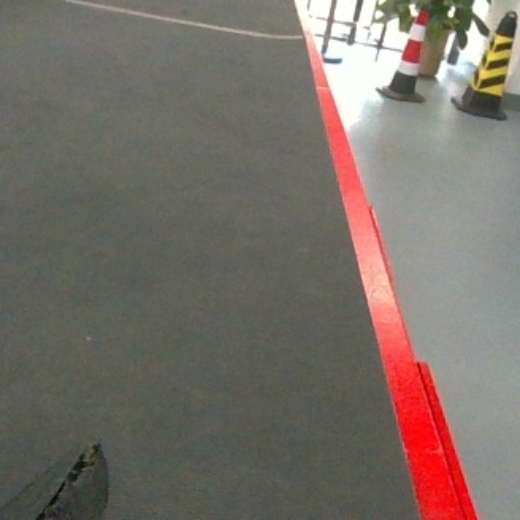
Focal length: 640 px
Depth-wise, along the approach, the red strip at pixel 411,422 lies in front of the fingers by 27 centimeters.
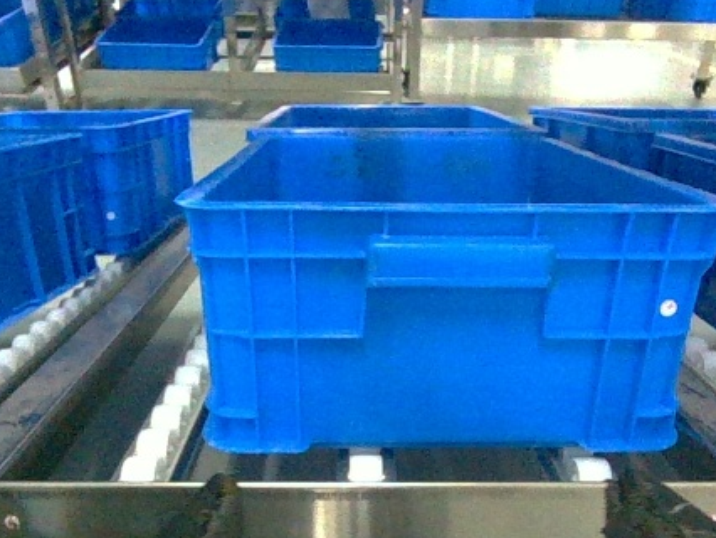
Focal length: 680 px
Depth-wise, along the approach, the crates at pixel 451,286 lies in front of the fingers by 28 centimeters.
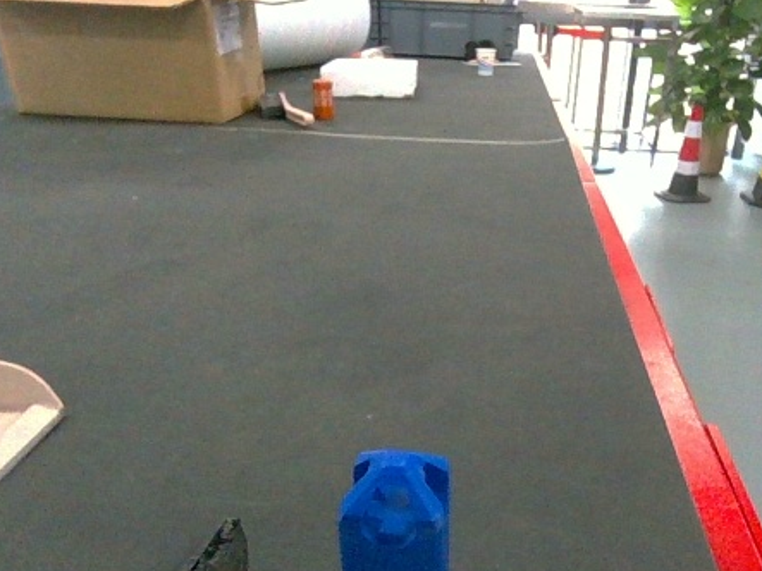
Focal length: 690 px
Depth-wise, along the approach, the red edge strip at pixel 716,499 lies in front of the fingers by 26 centimeters.
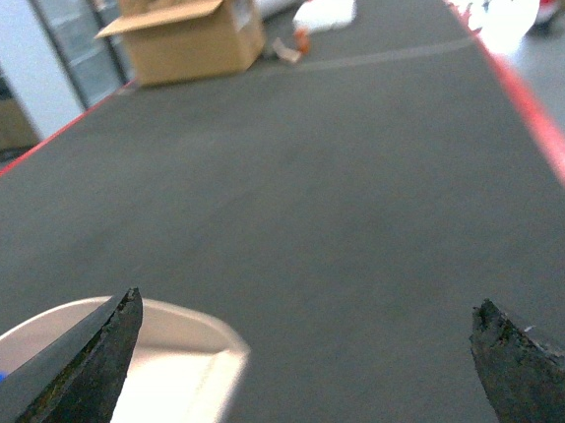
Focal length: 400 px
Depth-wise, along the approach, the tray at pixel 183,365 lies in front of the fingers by 12 centimeters.
